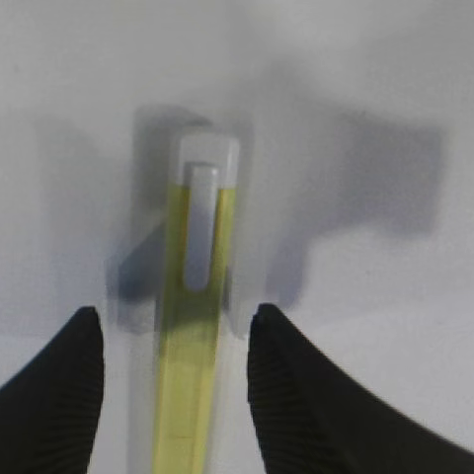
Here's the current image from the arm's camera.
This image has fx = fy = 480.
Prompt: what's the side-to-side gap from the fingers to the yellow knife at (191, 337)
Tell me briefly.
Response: 0.5 centimetres right to line up with the yellow knife at (191, 337).

